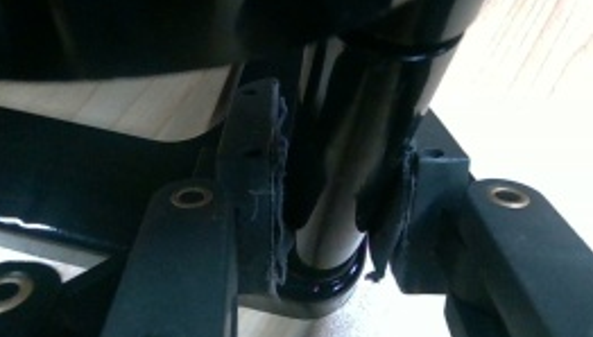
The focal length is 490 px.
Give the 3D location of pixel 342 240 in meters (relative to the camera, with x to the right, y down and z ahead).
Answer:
(0.008, 0.013, 0.091)

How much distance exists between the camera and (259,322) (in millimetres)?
105

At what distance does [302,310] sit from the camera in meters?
0.103

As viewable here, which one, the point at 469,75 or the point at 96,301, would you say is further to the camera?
the point at 469,75

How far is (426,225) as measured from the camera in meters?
0.082

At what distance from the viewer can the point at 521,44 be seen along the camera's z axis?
15.8 cm

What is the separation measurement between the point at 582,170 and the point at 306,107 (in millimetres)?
98

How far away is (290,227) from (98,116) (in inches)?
2.62

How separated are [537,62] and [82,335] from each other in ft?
0.489

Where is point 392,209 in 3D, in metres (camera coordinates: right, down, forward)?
(0.017, 0.007, 0.086)

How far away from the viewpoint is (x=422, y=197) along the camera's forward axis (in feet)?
0.262

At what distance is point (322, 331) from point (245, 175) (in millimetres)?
46

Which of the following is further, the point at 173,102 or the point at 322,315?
the point at 173,102

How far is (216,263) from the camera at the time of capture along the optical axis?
6.3 centimetres

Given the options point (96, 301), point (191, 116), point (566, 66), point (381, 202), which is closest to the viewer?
point (96, 301)

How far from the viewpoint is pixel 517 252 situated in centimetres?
6.5

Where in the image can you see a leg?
(342, 170)

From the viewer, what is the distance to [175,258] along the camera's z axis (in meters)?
0.064
